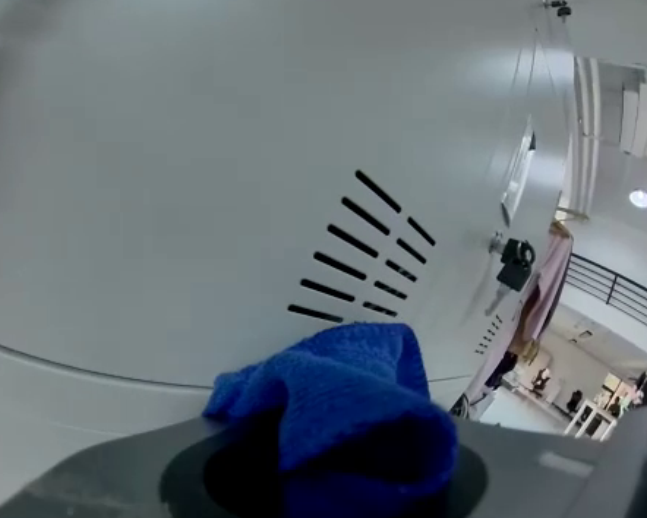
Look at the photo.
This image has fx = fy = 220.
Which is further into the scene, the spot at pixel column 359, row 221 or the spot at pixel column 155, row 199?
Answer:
The spot at pixel column 359, row 221
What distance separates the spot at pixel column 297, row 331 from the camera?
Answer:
Approximately 8.5 centimetres
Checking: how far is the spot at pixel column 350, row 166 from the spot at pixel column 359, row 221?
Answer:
Approximately 2.0 centimetres
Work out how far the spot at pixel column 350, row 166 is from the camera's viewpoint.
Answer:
Approximately 7.2 centimetres
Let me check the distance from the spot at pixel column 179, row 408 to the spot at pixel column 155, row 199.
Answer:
Approximately 7.7 centimetres
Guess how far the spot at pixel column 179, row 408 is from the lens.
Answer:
Approximately 6.5 centimetres
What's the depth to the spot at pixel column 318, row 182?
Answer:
Approximately 6.8 centimetres
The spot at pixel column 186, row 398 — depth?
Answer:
Approximately 6.5 centimetres
